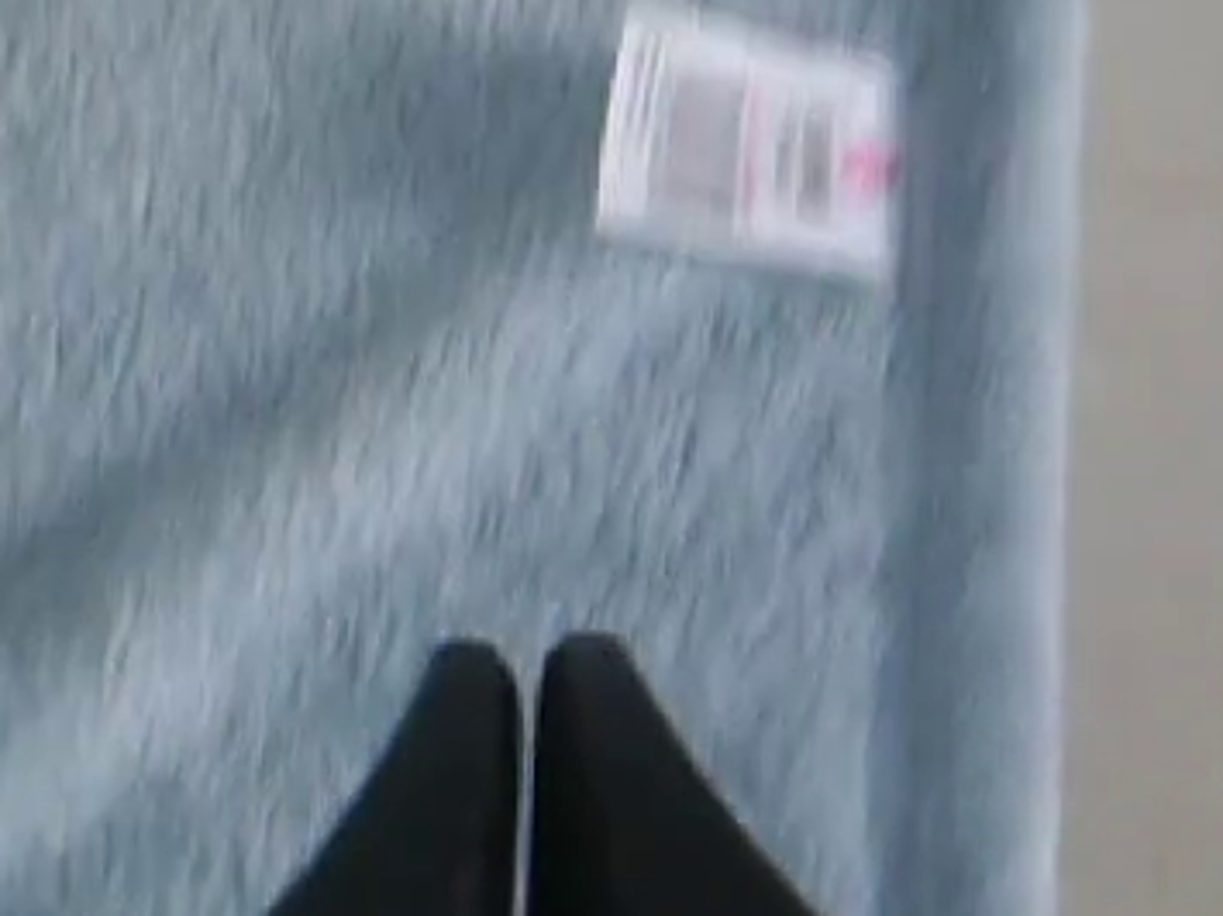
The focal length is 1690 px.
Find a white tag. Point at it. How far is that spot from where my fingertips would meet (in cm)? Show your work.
Where the fingertips would meet: at (529, 764), depth ~ 12.0 cm
White tag: at (745, 142), depth ~ 23.1 cm
Ahead = object depth - fingertip depth = 23.1 - 12.0 = 11.1 cm
Right of the fingertips ~ 2.9 cm
Down from the fingertips ~ -5.5 cm
Total distance = sqrt(ahead**2 + right**2 + down**2) = sqrt(11.1**2 + 2.9**2 + (-5.5)**2) = 12.7 cm
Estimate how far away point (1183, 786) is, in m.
0.21
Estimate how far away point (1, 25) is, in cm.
25.0
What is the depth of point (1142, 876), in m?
0.21
